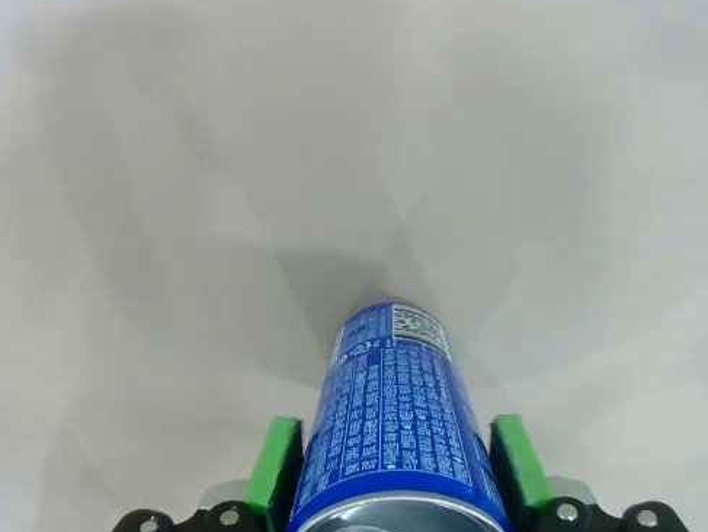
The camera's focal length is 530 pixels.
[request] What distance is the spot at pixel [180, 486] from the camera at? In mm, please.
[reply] 241 millimeters
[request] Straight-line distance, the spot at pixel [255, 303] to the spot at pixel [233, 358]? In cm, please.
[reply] 2.8 centimeters
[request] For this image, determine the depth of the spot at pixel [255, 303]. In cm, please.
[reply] 21.7 centimeters
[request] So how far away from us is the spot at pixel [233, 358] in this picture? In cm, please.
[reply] 22.4 centimeters
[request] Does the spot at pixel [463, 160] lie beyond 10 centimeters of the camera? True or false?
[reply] True
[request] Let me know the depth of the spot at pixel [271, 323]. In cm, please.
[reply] 22.0 centimeters
